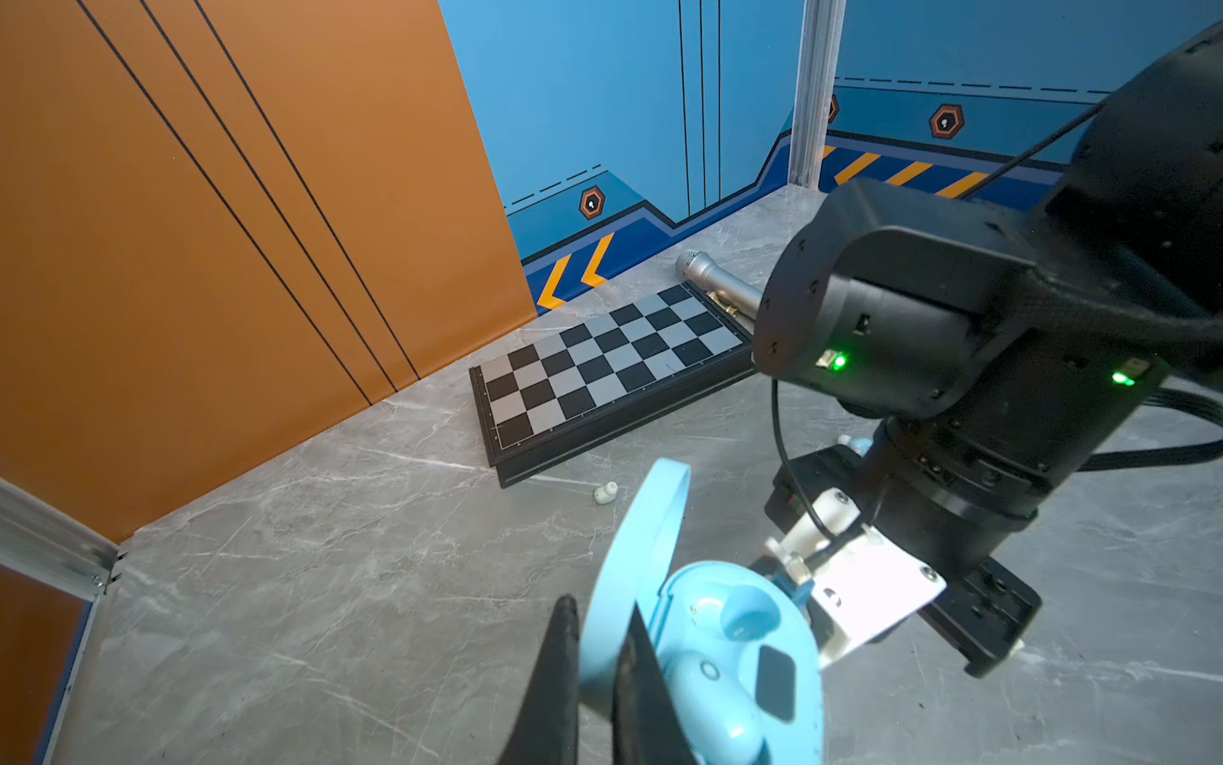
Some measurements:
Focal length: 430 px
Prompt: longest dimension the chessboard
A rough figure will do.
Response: About 31 cm, I think.

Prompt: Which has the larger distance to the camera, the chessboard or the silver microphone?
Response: The silver microphone sits farther back.

